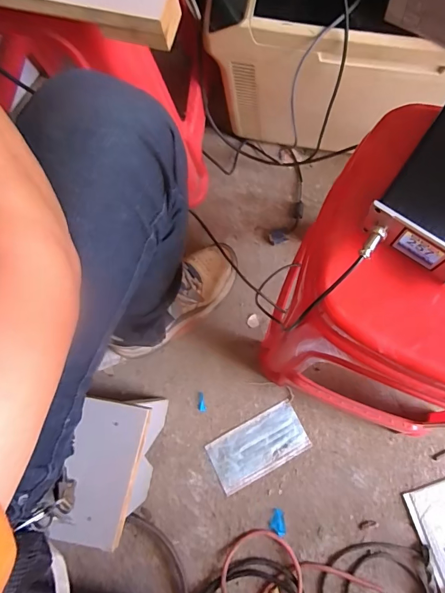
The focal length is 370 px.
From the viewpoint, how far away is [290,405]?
0.688 metres

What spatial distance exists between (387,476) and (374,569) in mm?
143

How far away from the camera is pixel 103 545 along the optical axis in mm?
496

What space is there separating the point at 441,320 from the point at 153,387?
1.825 feet

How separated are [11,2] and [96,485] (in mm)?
539

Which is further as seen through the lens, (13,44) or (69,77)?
(13,44)

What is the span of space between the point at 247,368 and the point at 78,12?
0.561 metres

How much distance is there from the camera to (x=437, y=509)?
600 millimetres

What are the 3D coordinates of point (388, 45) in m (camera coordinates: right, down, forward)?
(0.247, -0.371, 0.503)

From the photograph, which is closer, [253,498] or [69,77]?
[69,77]

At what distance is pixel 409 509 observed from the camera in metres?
0.612

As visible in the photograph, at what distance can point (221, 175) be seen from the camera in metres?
0.811

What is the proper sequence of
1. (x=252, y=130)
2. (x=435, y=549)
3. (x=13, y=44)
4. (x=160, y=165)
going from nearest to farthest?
(x=160, y=165), (x=13, y=44), (x=435, y=549), (x=252, y=130)

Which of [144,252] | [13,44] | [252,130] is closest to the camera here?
[144,252]

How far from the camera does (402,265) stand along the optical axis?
0.301 meters

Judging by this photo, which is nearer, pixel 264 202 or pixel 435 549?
pixel 435 549

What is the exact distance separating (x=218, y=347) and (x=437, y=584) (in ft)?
1.761

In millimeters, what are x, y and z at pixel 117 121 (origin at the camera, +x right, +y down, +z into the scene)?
(-74, -133, 295)

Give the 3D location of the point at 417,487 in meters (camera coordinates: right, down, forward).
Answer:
(0.349, 0.335, 0.621)

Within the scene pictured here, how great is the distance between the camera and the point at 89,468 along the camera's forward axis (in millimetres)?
524

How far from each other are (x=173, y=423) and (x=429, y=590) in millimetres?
504

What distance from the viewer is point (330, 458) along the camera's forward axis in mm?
661

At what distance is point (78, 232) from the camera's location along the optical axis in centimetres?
31.3
